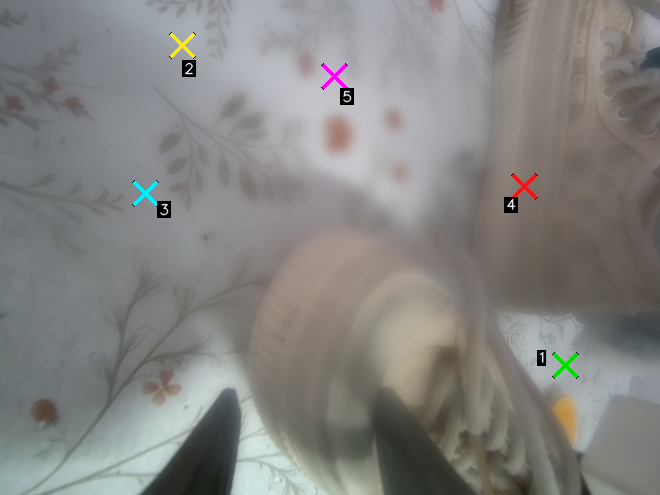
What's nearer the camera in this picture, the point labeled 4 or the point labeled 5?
The point labeled 5.

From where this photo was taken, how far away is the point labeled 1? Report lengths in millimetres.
About 313 mm.

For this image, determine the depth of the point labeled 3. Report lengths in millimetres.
About 89 mm.

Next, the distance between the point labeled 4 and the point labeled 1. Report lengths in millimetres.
About 238 mm.

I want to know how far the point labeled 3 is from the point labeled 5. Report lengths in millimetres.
About 91 mm.

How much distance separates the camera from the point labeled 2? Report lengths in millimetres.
About 91 mm.

